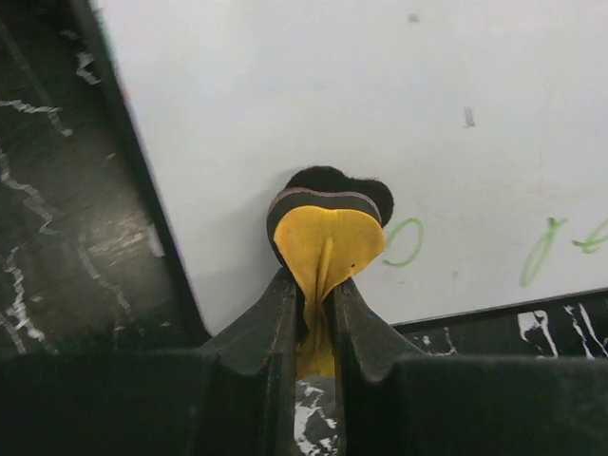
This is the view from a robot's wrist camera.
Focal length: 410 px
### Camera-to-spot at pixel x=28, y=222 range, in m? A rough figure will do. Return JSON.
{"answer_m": 0.16}

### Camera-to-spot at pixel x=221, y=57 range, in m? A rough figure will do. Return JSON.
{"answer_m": 0.12}

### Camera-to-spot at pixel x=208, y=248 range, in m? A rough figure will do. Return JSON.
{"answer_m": 0.14}

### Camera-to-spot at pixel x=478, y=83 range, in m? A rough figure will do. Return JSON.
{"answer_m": 0.12}

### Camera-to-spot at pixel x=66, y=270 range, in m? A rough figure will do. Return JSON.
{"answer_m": 0.16}

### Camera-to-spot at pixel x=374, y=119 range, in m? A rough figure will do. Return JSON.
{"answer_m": 0.13}

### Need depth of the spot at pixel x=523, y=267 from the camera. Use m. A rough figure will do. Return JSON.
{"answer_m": 0.15}

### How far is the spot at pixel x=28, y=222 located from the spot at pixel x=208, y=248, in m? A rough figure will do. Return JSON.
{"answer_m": 0.07}

